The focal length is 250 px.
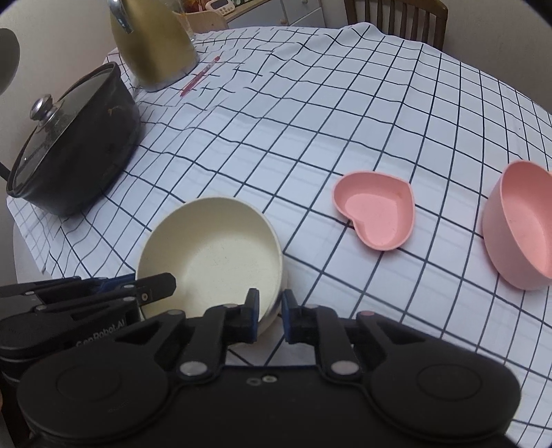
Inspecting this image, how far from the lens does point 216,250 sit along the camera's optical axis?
200mm

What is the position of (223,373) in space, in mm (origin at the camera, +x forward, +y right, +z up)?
(56, -12, -34)

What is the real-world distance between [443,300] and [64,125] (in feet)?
1.498

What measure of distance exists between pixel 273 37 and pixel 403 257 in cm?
49.1

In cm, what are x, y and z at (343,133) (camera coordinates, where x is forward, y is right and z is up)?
(26.4, 8.2, 11.2)

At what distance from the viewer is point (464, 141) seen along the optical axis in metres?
0.223

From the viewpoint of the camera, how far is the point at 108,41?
51.1 centimetres

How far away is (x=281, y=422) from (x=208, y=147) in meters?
0.309

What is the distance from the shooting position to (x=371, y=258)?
0.202m

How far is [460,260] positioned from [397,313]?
3.02 inches

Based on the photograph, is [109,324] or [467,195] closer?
[109,324]

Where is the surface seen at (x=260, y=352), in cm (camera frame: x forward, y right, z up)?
(19.2, -0.8, -9.5)

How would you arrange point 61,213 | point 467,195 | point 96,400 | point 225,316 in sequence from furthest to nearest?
point 61,213
point 467,195
point 225,316
point 96,400

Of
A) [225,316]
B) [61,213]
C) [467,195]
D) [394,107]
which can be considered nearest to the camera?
[225,316]

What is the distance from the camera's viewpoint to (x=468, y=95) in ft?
0.817

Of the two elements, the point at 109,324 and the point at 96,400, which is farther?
the point at 109,324

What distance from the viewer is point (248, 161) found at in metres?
0.278

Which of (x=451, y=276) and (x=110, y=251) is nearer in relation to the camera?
(x=451, y=276)

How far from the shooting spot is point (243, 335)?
0.309 feet

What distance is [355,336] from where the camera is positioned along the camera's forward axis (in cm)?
8.5

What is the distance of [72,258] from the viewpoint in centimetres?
28.7

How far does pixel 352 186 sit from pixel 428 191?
80mm

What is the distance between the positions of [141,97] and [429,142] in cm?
53.2
